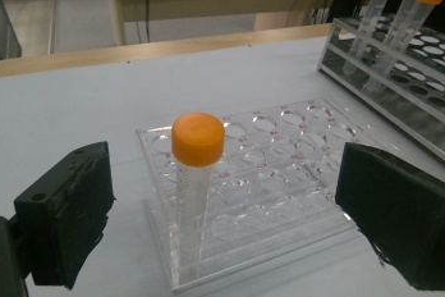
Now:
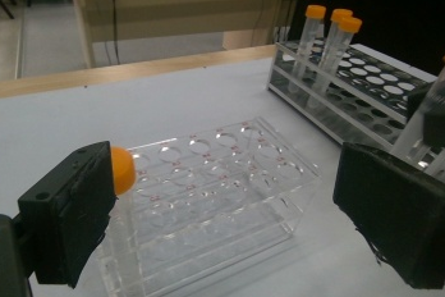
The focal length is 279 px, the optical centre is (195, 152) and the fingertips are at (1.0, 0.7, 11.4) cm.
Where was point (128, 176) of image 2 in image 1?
[218, 146]
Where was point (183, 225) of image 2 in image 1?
[247, 206]
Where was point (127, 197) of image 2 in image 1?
[203, 171]
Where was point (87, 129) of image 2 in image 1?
[133, 105]
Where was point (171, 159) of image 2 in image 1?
[236, 135]
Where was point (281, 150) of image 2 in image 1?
[355, 131]
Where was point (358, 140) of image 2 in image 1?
[424, 126]
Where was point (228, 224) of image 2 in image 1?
[292, 207]
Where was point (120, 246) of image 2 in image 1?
[186, 222]
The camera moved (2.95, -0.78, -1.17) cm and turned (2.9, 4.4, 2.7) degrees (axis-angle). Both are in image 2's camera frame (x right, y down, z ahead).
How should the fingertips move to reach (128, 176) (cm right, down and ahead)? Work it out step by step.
Same point in image 1: (218, 146)
Lens distortion: small
Corrected for the turn = (218, 146) rotated by (-2.9, -4.4, -2.7) degrees = (197, 160)
Disparity in x = 197 - 128 = 69 px
Pixels from centre = 197 - 195 = 2 px
Depth = (focal length × move right - pixels from centre × move ahead) / disparity = (279 × 2.95 - 2 × (-1.17)) / 69 = (823.05 - (-2.34)) / 69 = 825.39 / 69 = 12.0 cm
Right of the camera = (x - centre x) × depth / focal length = (128 - 195) × 12.0 / 279 = -2.9 cm
Down from the camera = (y - centre y) × depth / focal length = (176 - 152) × 12.0 / 279 = 1.0 cm
From the fingertips = (right, down, depth) - fingertips = (-2.9, 1.0, 12.0) - (1.0, 0.7, 11.4) = (-3.9, 0.3, 0.6) cm
Between the fingers? maybe
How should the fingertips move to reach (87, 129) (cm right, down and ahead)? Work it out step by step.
Same point in image 1: (133, 105)
Lens distortion: small
Corrected for the turn = (133, 105) rotated by (-2.9, -4.4, -2.7) degrees = (109, 122)
Disparity in x = 109 - 87 = 22 px
Pixels from centre = 109 - 195 = -86 px
Depth = (focal length × move right - pixels from centre × move ahead) / disparity = (279 × 2.95 - (-86) × (-1.17)) / 22 = (823.05 - 100.62) / 22 = 722.43 / 22 = 32.8 cm
Right of the camera = (x - centre x) × depth / focal length = (87 - 195) × 32.8 / 279 = -12.7 cm
Down from the camera = (y - centre y) × depth / focal length = (129 - 152) × 32.8 / 279 = -2.7 cm
From the fingertips = (right, down, depth) - fingertips = (-12.7, -2.7, 32.8) - (1.0, 0.7, 11.4) = (-13.7, -3.4, 21.4) cm
Between the fingers? no
